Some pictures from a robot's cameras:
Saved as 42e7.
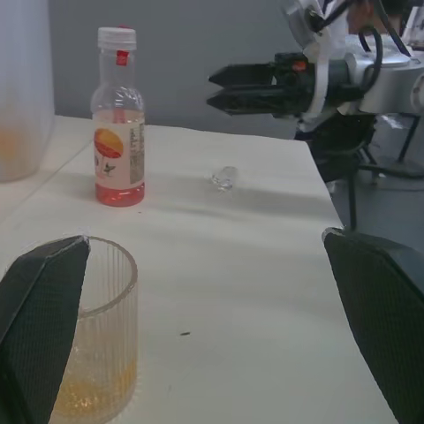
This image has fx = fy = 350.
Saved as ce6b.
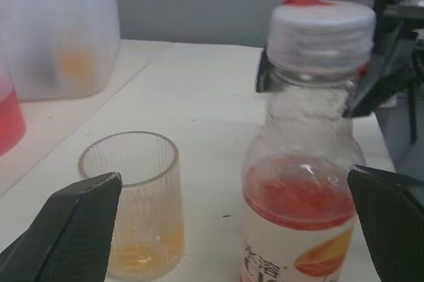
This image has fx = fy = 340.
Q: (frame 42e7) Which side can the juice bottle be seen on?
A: left
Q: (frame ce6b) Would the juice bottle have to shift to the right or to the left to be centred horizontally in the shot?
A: left
